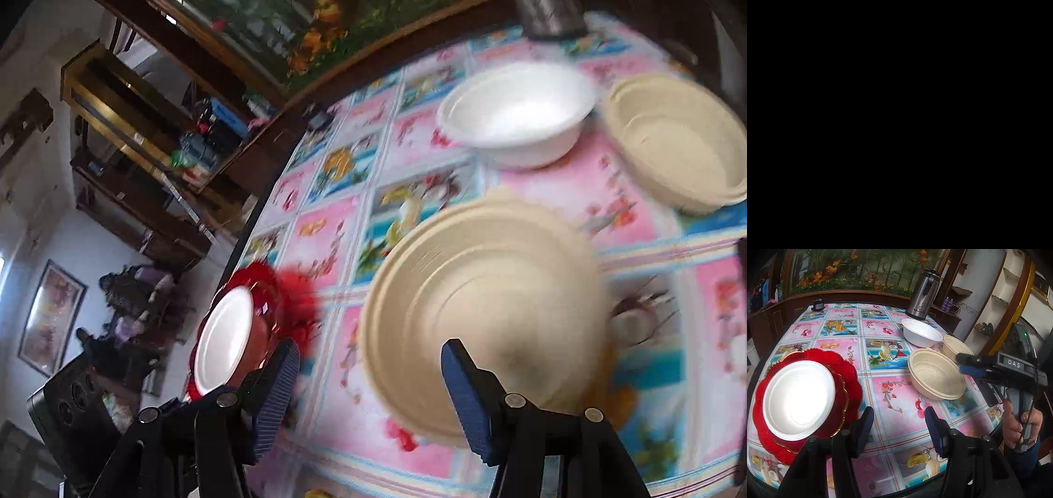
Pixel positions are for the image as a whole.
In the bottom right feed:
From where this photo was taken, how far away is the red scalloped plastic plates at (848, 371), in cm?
17.9 centimetres

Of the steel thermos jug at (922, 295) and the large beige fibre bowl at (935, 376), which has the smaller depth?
the large beige fibre bowl

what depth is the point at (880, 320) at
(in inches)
17.5 inches

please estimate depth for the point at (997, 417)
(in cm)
26.7 centimetres

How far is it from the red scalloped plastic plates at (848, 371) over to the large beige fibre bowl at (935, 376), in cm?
20.4 centimetres

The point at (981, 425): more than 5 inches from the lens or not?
yes

